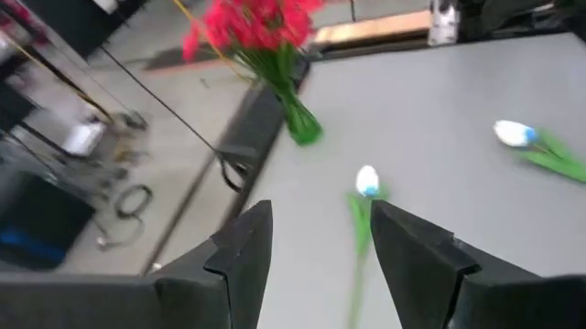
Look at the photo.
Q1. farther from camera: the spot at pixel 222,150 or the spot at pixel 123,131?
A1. The spot at pixel 123,131, it's more distant.

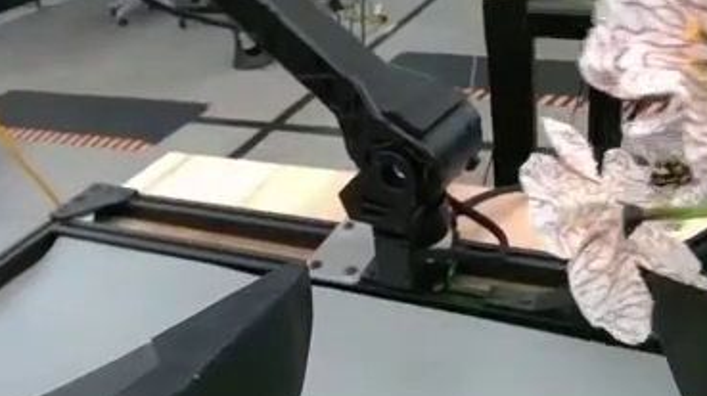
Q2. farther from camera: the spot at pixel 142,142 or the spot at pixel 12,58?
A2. The spot at pixel 12,58, it's more distant.

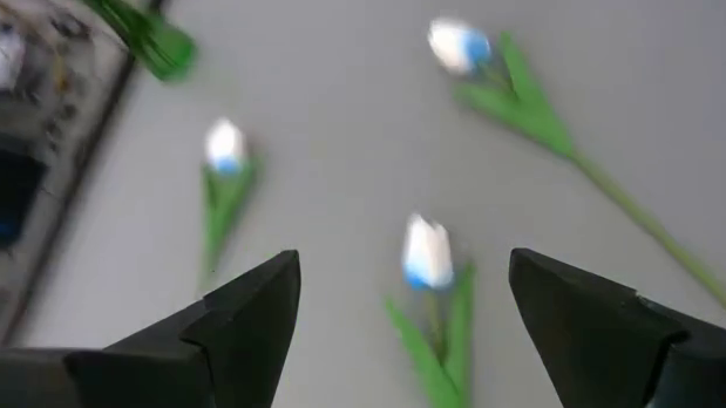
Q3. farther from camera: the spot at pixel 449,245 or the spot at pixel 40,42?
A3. The spot at pixel 40,42, it's more distant.

